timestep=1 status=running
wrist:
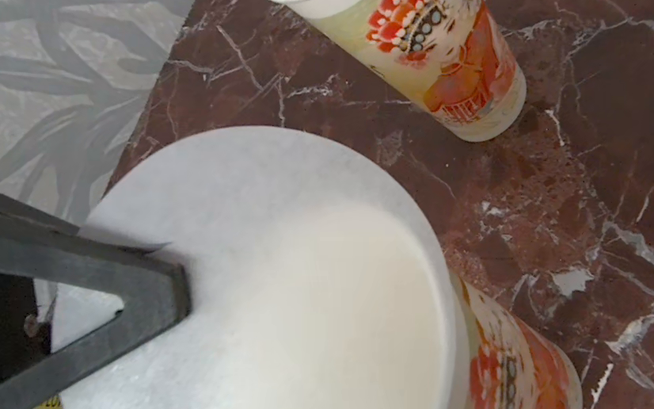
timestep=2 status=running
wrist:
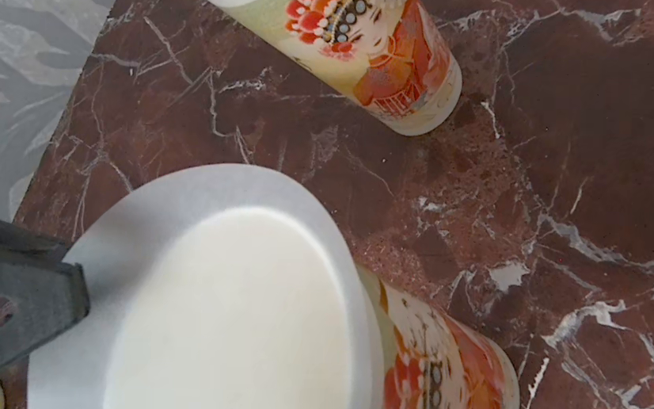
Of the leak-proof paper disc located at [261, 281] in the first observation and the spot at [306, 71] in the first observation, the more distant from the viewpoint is the spot at [306, 71] in the first observation.
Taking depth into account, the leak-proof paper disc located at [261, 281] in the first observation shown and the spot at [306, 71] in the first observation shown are 0.357 m apart.
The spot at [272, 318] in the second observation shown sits 0.145 m from the camera.
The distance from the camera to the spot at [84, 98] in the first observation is 0.702 m.
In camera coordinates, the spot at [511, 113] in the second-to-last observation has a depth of 0.326 m.
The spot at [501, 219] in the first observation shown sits 0.318 m from the camera.
